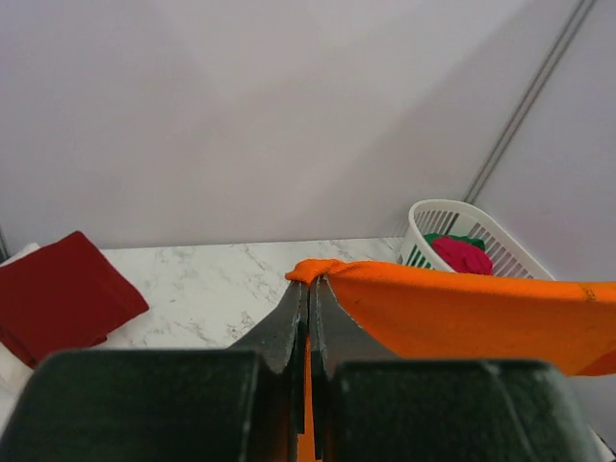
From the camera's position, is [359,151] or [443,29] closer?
[443,29]

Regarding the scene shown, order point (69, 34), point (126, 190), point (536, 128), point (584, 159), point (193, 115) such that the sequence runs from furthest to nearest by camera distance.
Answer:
1. point (536, 128)
2. point (584, 159)
3. point (126, 190)
4. point (193, 115)
5. point (69, 34)

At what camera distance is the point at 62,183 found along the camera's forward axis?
734mm

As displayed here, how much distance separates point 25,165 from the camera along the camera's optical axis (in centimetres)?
69.0

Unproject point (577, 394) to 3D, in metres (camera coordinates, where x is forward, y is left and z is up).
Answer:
(0.876, -0.621, -0.379)

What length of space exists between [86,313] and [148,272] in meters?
0.224

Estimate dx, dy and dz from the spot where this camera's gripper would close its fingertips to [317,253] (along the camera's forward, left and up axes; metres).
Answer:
(0.880, -0.011, -0.038)

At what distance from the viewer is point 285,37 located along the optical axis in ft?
2.286

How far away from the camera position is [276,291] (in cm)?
88.8

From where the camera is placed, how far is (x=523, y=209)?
101.5 centimetres

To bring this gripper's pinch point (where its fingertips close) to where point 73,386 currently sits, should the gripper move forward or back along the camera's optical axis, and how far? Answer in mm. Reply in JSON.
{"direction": "back", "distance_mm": 117}

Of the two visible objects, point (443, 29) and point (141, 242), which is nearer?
point (443, 29)

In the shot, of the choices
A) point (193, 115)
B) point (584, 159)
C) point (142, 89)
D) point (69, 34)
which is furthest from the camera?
point (584, 159)

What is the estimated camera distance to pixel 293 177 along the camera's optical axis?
2.988 feet

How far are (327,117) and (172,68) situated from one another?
0.331 metres

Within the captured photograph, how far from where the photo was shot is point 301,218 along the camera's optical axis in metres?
1.007

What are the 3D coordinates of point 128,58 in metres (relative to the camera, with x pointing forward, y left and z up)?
(0.636, 0.315, 0.297)

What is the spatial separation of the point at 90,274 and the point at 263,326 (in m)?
0.684

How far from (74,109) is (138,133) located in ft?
0.355

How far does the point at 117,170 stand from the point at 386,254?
724 millimetres

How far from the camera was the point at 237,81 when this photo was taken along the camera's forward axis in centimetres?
72.1

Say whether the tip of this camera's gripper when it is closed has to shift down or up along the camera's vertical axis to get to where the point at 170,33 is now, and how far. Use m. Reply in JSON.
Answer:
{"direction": "up", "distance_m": 0.356}

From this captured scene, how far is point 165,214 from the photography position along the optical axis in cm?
85.8

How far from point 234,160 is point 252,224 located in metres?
0.195

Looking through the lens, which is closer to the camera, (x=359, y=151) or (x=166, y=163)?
(x=166, y=163)

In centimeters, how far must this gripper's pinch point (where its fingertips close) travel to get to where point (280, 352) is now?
7.6

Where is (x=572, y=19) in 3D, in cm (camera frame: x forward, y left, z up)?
(86.8, -60.1, 49.5)
